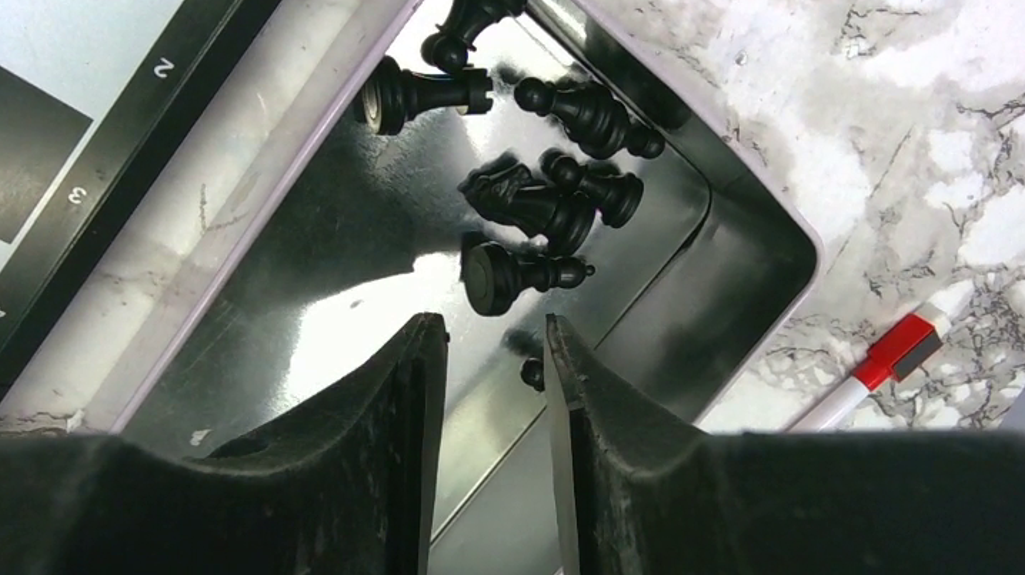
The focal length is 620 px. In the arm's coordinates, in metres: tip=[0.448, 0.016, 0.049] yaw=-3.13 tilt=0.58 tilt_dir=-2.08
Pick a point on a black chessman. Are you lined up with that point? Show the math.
Black chessman: pixel (601, 129)
Spot straight below the gripper: (482, 309)
Gap right in the image ≈ 0.033 m
Gap up in the image ≈ 0.044 m
Image right, in the arm's axes = (cos(yaw), sin(yaw)) = (cos(-3.13), sin(-3.13)) = (-1.000, -0.012)
Image up, in the arm's axes = (-sin(yaw), cos(yaw)) = (0.012, -1.000)
Move = gap right * image right + gap up * image up = 0.033 * (-1.000, -0.012) + 0.044 * (0.012, -1.000) = (-0.032, -0.044) m
New position = tip + move = (0.448, 0.016) + (-0.032, -0.044) = (0.416, -0.028) m
Length of the move = sqrt((-0.032)^2 + (-0.044)^2) = 0.054 m
Lined up (within 0.02 m)? 0.054 >= 0.02, so no
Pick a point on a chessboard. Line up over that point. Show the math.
Chessboard: pixel (80, 0)
Spot straight below the gripper: (482, 309)
Gap right in the image ≈ -0.073 m
Gap up in the image ≈ 0.074 m
Image right, in the arm's axes = (cos(yaw), sin(yaw)) = (cos(-3.13), sin(-3.13)) = (-1.000, -0.012)
Image up, in the arm's axes = (-sin(yaw), cos(yaw)) = (0.012, -1.000)
Move = gap right * image right + gap up * image up = -0.073 * (-1.000, -0.012) + 0.074 * (0.012, -1.000) = (0.074, -0.073) m
New position = tip + move = (0.448, 0.016) + (0.074, -0.073) = (0.522, -0.057) m
Length of the move = sqrt(0.074^2 + (-0.073)^2) = 0.104 m
Already lined up (within 0.02 m)? 0.104 >= 0.02, so no
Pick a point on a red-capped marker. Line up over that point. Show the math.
Red-capped marker: pixel (912, 340)
Spot straight below the gripper: (482, 309)
Gap right in the image ≈ 0.170 m
Gap up in the image ≈ -0.047 m
Image right, in the arm's axes = (cos(yaw), sin(yaw)) = (cos(-3.13), sin(-3.13)) = (-1.000, -0.012)
Image up, in the arm's axes = (-sin(yaw), cos(yaw)) = (0.012, -1.000)
Move = gap right * image right + gap up * image up = 0.170 * (-1.000, -0.012) + (-0.047) * (0.012, -1.000) = (-0.171, 0.045) m
New position = tip + move = (0.448, 0.016) + (-0.171, 0.045) = (0.277, 0.061) m
Length of the move = sqrt((-0.171)^2 + 0.045^2) = 0.177 m
Already lined up (within 0.02 m)? 0.177 >= 0.02, so no
